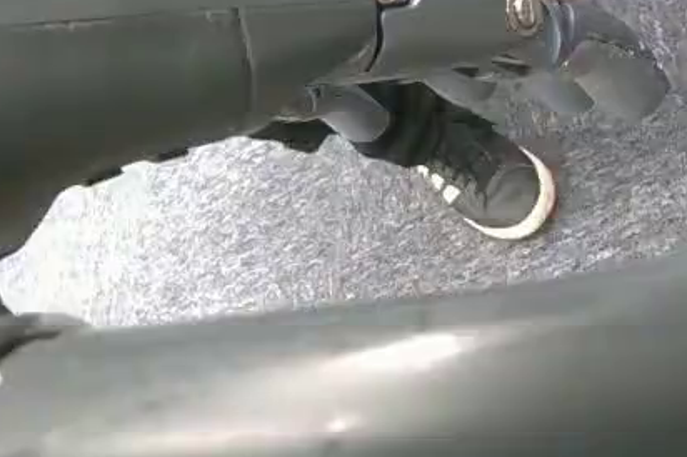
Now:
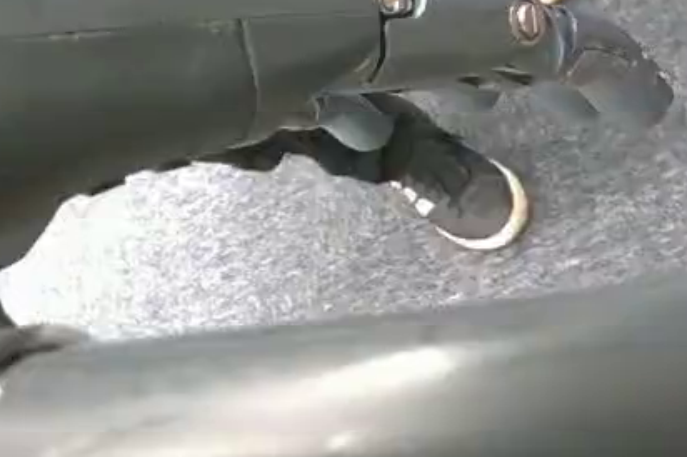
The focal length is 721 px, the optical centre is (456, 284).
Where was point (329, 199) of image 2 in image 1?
[351, 186]
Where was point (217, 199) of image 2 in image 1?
[237, 185]
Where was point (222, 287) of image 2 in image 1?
[242, 275]
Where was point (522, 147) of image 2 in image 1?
[555, 135]
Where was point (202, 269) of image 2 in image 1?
[221, 256]
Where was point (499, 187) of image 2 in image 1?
[527, 176]
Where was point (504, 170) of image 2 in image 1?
[533, 159]
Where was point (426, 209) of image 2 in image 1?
[452, 197]
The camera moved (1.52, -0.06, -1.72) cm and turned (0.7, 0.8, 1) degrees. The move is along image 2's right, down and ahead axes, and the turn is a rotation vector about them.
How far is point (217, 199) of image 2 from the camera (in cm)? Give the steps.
Same point in image 1: (237, 185)
Lens distortion: small
Without the rotation = (237, 185) rotated by (-0.7, -0.8, -1) degrees = (225, 197)
Disparity in x = 225 - 217 = 8 px, too small to triangulate
Depth by eye ~ 92.7 cm
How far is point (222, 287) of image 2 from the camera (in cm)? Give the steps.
Same point in image 1: (242, 275)
Lens distortion: small
Without the rotation = (242, 275) rotated by (-0.7, -0.8, -1) degrees = (231, 288)
Disparity in x = 231 - 222 = 9 px, too small to triangulate
Depth by eye ~ 86.9 cm
